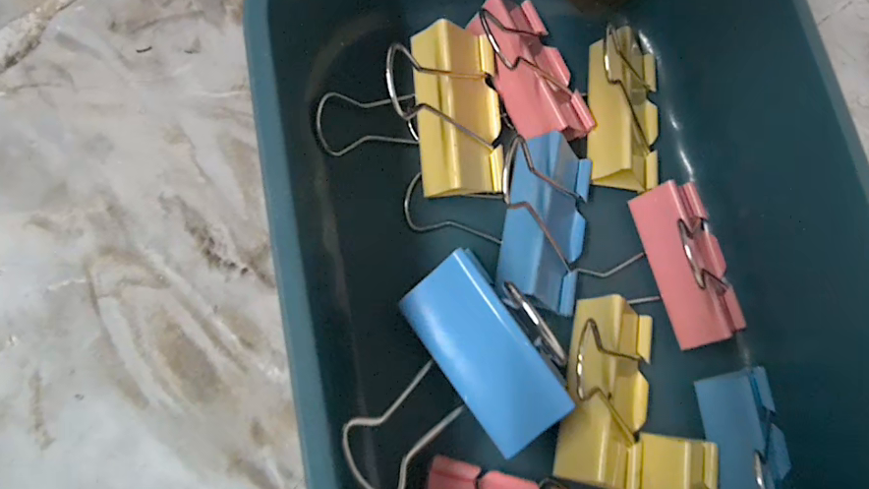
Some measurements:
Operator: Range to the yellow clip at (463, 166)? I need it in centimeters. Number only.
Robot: 20.7
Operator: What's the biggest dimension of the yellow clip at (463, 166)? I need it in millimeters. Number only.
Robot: 53
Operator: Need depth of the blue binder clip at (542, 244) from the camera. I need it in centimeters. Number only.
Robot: 20.9
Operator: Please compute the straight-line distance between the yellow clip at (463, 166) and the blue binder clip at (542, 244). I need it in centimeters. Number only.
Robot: 3.4
